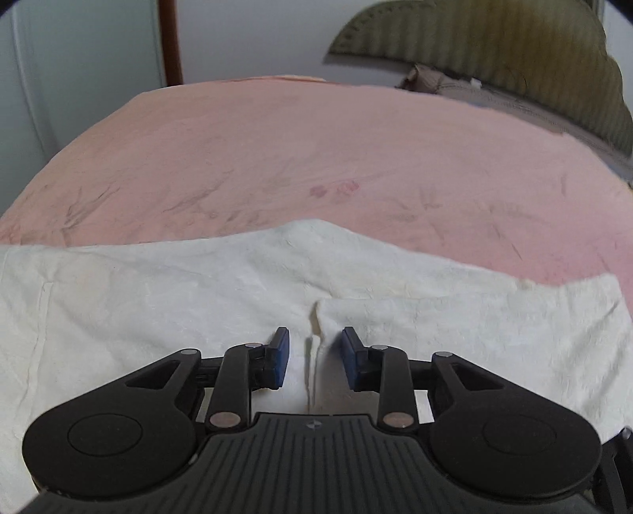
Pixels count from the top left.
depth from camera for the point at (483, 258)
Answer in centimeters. 21.6
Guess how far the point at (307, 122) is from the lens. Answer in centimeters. 34.8
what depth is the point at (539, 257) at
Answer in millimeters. 218
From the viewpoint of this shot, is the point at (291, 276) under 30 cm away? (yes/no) Yes
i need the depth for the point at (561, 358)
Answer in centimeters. 13.1
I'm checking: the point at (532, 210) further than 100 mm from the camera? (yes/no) Yes
